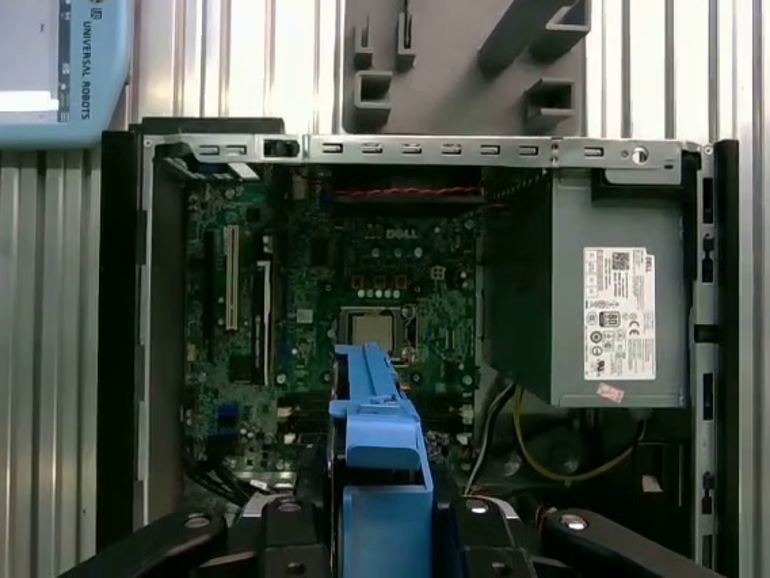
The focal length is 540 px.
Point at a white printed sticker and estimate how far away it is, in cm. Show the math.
Position in the image: (618, 273)
Edge pixels: (618, 248), (620, 379)
Span in pixels = √((620 - 618)² + (379 - 248)²) = 131 px
Actual span ≈ 7.6 cm
Distance = focal length · actual span / span in pixels = 540 · 7.6 / 131 = 31.3 cm
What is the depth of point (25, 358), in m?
0.467
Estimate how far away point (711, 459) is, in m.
0.302
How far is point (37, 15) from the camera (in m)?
0.434
